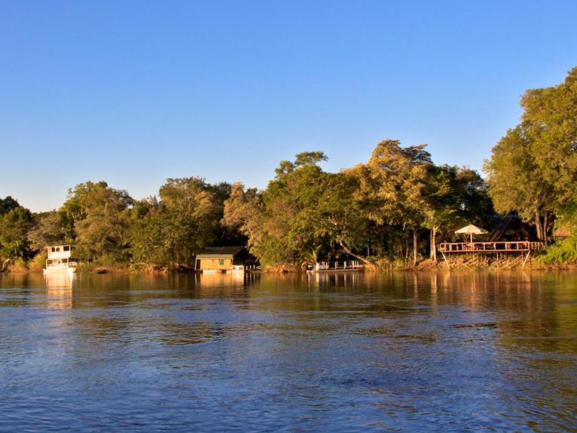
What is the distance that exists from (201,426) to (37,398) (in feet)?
15.1

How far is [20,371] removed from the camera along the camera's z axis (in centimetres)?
1821

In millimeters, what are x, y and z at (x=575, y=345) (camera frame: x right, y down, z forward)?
(8169, 3692, 20554)

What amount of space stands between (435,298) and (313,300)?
6.73 metres

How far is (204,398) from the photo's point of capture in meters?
14.8

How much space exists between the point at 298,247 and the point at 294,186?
6782 millimetres

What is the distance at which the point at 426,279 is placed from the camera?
5734 cm

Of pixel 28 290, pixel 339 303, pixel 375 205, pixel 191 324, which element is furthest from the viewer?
pixel 375 205

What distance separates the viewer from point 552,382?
15.7m

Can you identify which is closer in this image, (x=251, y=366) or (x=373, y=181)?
(x=251, y=366)

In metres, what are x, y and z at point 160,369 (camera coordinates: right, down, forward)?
(-3.36, 4.02, 18.14)

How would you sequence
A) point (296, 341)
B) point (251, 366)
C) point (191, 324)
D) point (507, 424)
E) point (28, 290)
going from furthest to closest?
point (28, 290) > point (191, 324) > point (296, 341) > point (251, 366) > point (507, 424)

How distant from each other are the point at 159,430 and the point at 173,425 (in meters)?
0.35

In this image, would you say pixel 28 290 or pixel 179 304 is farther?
pixel 28 290

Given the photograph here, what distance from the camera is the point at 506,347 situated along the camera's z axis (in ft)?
68.1

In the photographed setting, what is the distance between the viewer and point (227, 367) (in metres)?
18.5

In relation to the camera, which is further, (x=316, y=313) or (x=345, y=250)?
(x=345, y=250)

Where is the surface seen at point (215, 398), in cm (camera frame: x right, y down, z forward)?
(-155, 386, 1476)

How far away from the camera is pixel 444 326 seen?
85.5 ft

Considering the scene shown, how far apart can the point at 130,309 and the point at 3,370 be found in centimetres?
1826

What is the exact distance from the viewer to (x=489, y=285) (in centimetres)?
4811

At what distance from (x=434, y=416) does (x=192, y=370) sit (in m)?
7.09

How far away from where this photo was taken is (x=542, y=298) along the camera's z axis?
118ft
